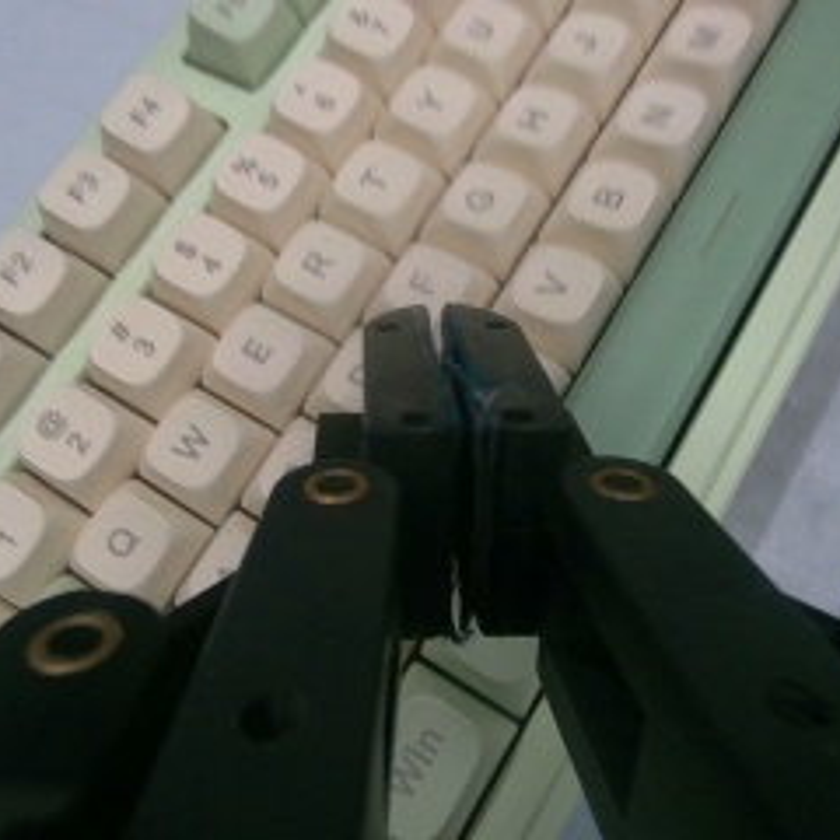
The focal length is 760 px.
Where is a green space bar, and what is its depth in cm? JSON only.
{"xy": [649, 365], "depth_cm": 11.8}
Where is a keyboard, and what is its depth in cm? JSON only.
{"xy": [603, 166], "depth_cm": 13.0}
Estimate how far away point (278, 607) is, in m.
0.062
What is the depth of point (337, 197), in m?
0.135
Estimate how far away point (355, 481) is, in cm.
8.0
